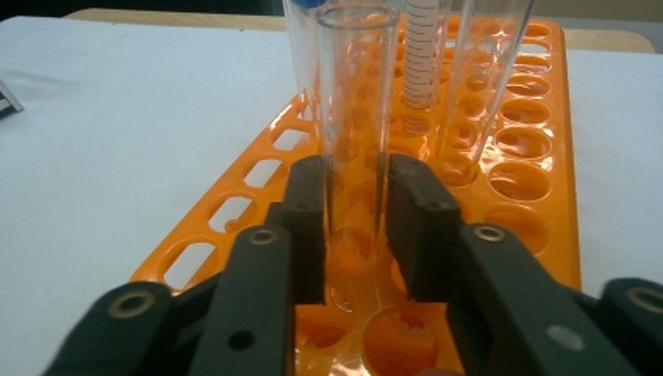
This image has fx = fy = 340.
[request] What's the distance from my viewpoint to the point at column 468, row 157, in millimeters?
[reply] 120 millimeters
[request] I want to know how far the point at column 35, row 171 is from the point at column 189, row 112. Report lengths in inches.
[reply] 4.3 inches
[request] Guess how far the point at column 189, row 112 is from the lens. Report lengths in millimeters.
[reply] 266 millimeters
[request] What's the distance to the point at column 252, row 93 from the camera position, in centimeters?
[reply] 27.9 centimeters
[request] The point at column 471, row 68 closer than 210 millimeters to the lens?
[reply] yes
